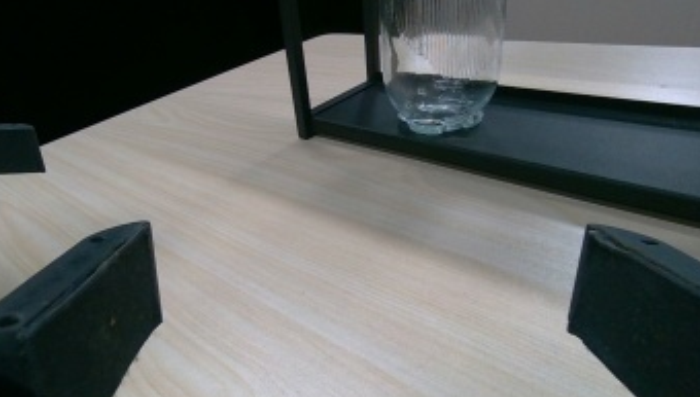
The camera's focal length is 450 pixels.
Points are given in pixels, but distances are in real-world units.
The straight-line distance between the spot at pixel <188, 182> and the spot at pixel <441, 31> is 20.8 centimeters.
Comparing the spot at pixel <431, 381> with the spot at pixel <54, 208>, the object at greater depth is the spot at pixel <54, 208>.
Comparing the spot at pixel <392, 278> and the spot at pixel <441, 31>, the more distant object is the spot at pixel <441, 31>.
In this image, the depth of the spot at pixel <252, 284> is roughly 22.9 centimeters.
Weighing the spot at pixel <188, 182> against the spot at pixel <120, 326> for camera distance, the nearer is the spot at pixel <120, 326>.
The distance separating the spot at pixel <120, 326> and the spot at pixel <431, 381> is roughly 13.3 centimeters.
